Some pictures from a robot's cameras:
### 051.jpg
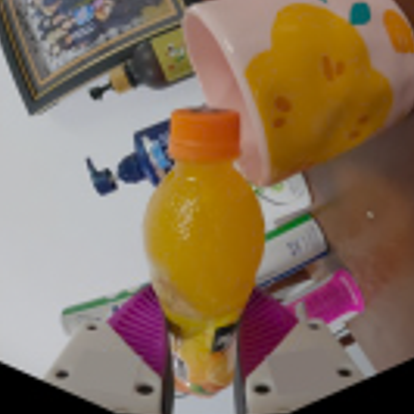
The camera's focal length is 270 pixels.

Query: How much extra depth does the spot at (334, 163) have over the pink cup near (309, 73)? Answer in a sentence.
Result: The spot at (334, 163) is farther by 158 millimeters.
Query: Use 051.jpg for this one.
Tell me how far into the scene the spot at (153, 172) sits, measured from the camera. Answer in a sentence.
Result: The spot at (153, 172) sits about 314 millimeters away.
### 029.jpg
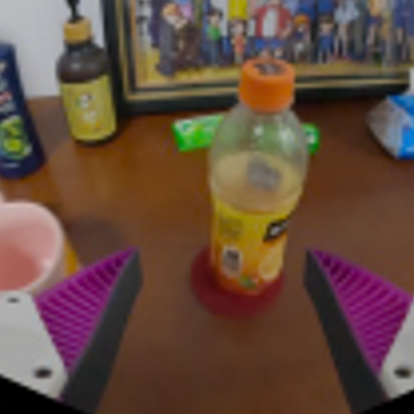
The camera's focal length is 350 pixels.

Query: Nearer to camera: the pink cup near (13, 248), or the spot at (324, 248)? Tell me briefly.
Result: The pink cup near (13, 248).
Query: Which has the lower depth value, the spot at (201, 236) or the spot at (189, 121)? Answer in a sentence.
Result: The spot at (201, 236) is closer to the camera.
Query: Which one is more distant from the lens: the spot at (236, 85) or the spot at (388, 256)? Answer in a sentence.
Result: The spot at (236, 85) is deeper.
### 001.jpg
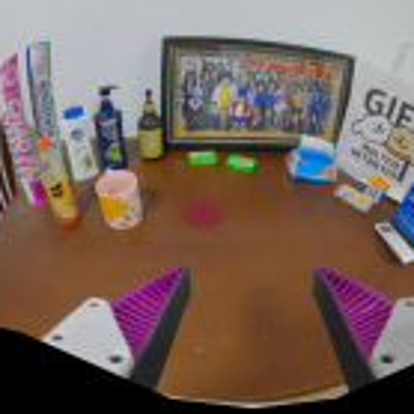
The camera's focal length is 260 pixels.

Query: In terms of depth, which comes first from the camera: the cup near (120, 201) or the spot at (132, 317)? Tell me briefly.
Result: Looks like the spot at (132, 317).
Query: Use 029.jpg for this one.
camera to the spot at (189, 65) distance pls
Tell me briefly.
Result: 485 millimeters or so.
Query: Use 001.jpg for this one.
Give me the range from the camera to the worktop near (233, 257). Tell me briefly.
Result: Roughly 511 millimeters from the viewpoint.
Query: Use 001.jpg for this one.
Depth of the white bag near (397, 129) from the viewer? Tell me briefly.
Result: Estimated at 539 millimeters.
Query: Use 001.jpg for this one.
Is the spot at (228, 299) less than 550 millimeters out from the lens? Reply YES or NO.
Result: YES
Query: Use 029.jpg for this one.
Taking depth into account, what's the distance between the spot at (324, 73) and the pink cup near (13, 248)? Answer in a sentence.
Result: They're about 509 millimeters apart.
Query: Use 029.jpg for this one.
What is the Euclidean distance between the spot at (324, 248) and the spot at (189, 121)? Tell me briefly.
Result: Approximately 249 millimeters.
